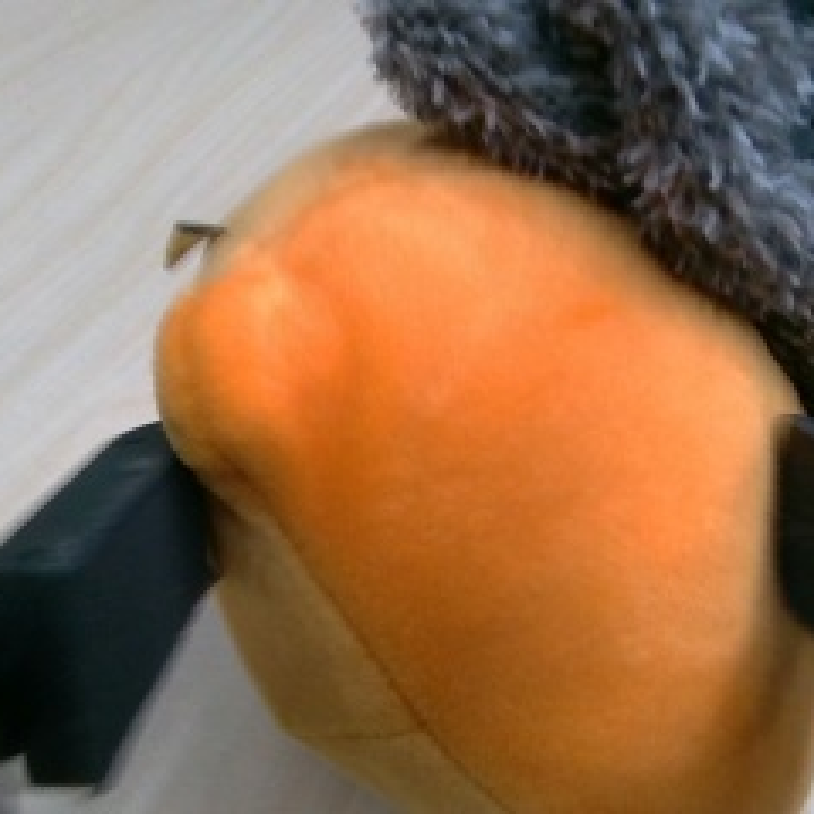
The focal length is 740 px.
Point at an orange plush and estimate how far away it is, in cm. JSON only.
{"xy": [469, 412], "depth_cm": 7.5}
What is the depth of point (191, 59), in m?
0.360
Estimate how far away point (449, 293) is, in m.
0.085
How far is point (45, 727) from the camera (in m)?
0.062
